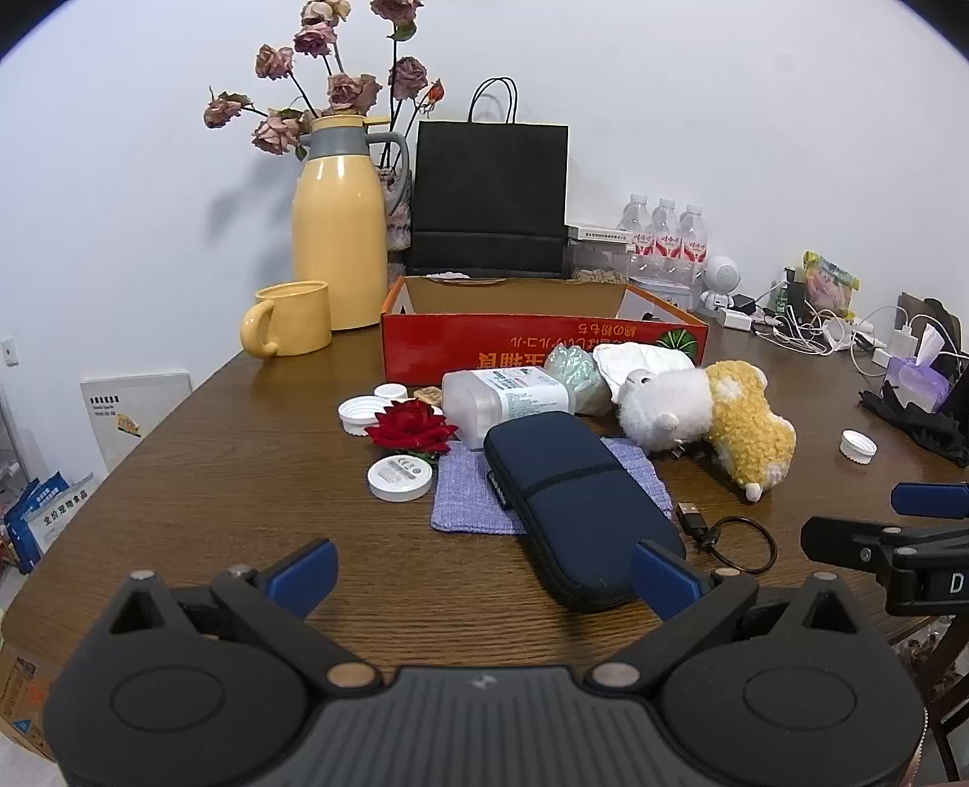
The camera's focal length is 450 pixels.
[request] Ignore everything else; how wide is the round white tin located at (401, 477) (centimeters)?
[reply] Something like 4.1 cm.
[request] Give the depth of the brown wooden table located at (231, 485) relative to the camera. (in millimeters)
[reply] Depth: 271 mm.
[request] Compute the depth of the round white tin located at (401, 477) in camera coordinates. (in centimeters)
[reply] 27.2 cm.
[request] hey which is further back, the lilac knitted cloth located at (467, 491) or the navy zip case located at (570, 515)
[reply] The lilac knitted cloth is farther.
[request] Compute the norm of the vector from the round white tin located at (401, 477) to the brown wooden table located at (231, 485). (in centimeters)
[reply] Somewhere around 12.3 cm.
